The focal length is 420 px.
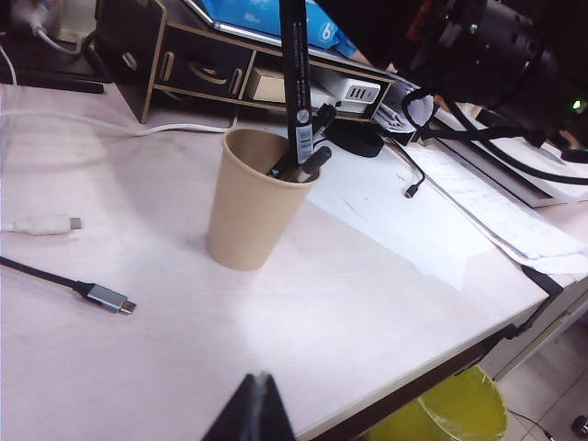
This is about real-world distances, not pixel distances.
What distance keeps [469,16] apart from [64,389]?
0.283m

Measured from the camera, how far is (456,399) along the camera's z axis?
1008 millimetres

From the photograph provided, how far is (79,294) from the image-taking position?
25.5 centimetres

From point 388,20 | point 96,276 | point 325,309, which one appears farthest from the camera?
point 325,309

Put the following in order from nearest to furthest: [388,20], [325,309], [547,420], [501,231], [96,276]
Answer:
[388,20], [96,276], [325,309], [501,231], [547,420]

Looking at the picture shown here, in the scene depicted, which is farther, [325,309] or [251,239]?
[325,309]

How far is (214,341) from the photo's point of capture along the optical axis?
0.874 feet

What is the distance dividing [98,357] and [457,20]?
0.866ft

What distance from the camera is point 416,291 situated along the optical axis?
0.398 metres

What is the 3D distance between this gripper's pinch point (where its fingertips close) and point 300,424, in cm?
17.1

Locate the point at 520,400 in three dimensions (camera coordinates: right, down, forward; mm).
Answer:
(710, 581, 1361)

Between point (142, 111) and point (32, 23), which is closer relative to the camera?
point (142, 111)

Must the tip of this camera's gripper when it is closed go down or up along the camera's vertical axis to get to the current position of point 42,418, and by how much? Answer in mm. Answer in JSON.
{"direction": "down", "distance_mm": 55}

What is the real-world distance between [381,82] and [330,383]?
46.5 cm

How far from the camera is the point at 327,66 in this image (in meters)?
0.531

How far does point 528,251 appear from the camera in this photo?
1.883 feet

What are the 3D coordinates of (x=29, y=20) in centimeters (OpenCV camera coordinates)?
(-31.5, -23.3, 48.2)

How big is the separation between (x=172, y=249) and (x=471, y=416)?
3.060 ft

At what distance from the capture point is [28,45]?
0.482m

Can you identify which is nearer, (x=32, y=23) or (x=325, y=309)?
(x=325, y=309)

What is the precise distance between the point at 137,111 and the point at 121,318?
27.2cm

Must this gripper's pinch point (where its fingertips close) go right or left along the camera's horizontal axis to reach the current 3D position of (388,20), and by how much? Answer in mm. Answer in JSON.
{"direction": "right", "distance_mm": 56}

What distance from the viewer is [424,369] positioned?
1.090 feet

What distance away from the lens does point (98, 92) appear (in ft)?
1.522

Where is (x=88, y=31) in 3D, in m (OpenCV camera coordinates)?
(-0.282, -0.252, 0.555)

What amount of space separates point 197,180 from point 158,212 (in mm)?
70

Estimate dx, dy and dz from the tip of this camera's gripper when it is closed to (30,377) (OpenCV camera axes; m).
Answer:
(-0.126, 0.040, 0.113)
